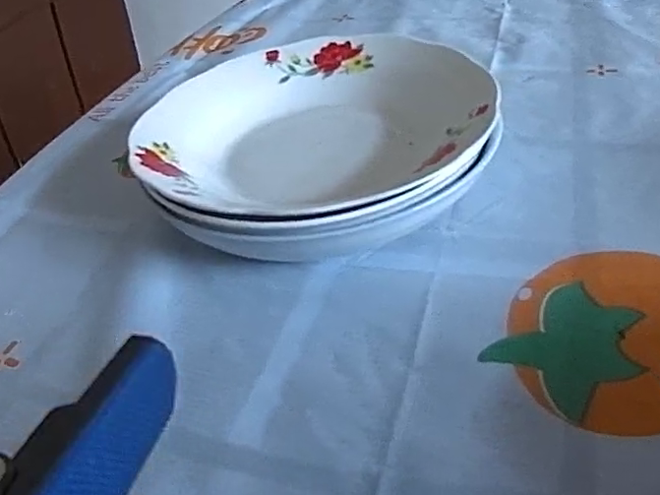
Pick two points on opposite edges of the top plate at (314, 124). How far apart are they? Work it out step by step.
Actual size ~ 17.2 cm
Edge pixels: (130, 159), (497, 93)
Size in pixels = sqrt((497 - 130)**2 + (159 - 93)**2) = 373 px
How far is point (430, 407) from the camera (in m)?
0.185
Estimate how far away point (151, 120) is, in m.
0.285
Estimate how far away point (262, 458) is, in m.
0.170
